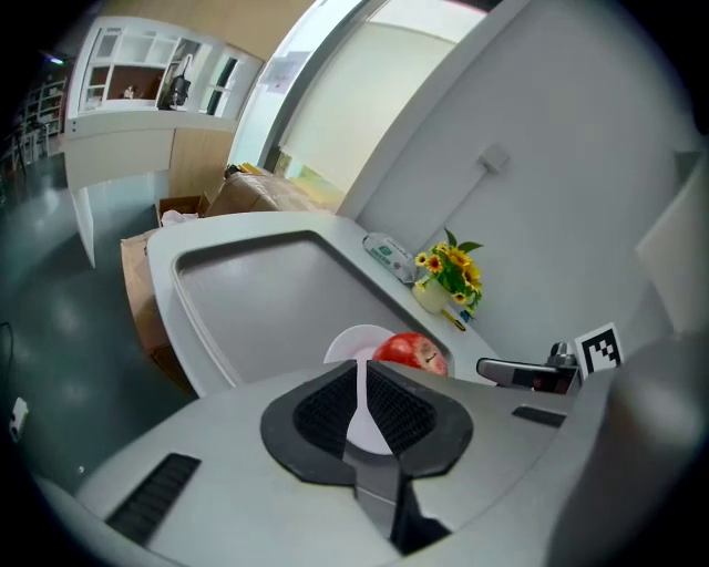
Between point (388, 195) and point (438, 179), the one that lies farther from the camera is point (388, 195).
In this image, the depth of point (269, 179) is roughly 60.6 cm.
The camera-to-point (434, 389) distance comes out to 6.6 cm.
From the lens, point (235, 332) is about 13.8 cm away.
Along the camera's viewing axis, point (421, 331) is 29.0 cm out.
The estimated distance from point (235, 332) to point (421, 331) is 28.5 cm.
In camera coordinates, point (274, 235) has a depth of 25.1 cm.
